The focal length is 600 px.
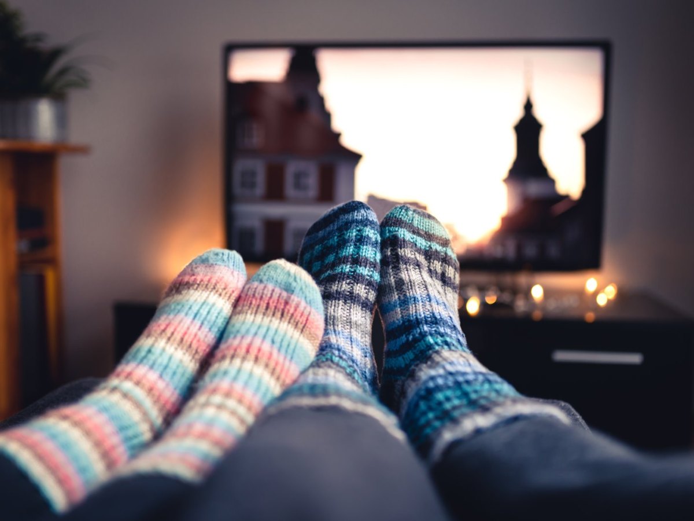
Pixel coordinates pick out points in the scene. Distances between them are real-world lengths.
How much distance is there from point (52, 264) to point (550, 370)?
1.62 meters

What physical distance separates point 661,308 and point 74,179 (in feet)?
6.45

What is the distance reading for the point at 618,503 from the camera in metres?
0.30

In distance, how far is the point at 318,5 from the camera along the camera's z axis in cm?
197

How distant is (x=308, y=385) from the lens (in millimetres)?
498

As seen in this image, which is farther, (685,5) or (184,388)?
(685,5)

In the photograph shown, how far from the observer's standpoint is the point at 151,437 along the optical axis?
52 centimetres

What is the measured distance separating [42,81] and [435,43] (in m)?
1.20

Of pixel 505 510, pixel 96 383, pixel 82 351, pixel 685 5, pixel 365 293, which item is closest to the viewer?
pixel 505 510

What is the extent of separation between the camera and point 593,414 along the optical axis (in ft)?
5.17

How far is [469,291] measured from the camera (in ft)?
5.98

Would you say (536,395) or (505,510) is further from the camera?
(536,395)

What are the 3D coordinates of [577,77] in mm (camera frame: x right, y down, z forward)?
(685, -544, 1776)

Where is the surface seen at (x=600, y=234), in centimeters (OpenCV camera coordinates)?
(76, -8, 181)

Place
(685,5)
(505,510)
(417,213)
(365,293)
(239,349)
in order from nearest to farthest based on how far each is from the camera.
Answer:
(505,510), (239,349), (365,293), (417,213), (685,5)

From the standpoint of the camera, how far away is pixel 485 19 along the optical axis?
192 centimetres

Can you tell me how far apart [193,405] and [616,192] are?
1.79m

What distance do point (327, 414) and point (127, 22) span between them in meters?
2.00

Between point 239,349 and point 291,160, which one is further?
point 291,160

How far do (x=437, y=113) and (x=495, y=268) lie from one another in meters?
0.51

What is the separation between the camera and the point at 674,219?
6.30 feet

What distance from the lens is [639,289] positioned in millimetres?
1949

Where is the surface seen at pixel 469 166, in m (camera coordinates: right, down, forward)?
(0.38, -0.29, 1.85)
